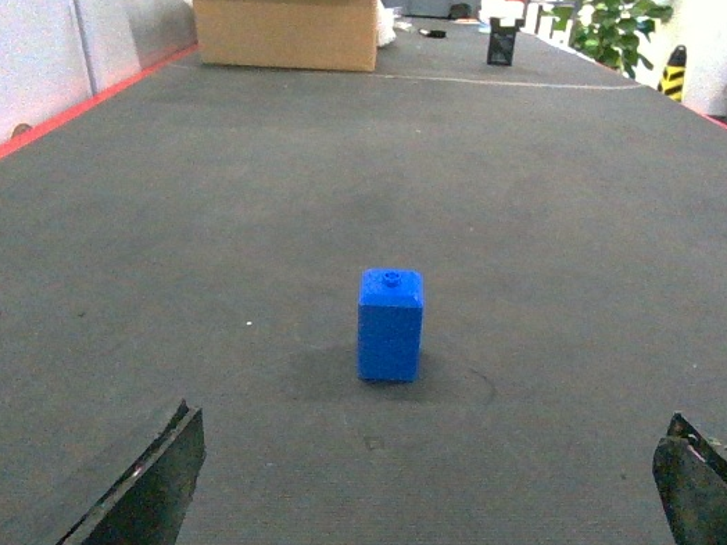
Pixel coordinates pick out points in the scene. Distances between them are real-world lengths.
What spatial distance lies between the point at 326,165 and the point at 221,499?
0.583 m

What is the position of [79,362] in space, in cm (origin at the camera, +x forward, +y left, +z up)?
(42.8, 21.3, -6.8)

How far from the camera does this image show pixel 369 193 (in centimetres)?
74.3

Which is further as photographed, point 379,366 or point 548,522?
point 379,366

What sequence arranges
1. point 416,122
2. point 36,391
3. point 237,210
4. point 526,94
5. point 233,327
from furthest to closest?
point 526,94, point 416,122, point 237,210, point 233,327, point 36,391

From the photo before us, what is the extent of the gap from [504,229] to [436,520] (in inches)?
16.25

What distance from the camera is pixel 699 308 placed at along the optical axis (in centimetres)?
51.5

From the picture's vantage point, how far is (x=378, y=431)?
372 millimetres

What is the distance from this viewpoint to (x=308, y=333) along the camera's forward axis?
1.523 feet

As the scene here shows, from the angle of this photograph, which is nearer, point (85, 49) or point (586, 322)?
point (586, 322)

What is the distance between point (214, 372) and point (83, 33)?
3.228ft

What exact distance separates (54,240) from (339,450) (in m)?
0.422

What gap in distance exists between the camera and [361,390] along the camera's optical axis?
1.335 feet

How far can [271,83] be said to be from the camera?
131.3cm

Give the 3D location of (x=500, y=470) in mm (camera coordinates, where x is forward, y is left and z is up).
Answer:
(345, -86, -125)

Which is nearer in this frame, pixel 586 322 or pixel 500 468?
pixel 500 468

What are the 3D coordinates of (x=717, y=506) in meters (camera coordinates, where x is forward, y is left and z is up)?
(0.082, -0.054, -0.036)

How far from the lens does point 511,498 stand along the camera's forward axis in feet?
1.076

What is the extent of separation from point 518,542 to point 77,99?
113.5 centimetres

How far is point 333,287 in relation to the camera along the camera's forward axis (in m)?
0.528

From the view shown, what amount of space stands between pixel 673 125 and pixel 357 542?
1114mm

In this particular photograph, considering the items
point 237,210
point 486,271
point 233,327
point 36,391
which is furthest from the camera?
point 237,210

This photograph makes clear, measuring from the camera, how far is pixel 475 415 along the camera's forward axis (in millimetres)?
386
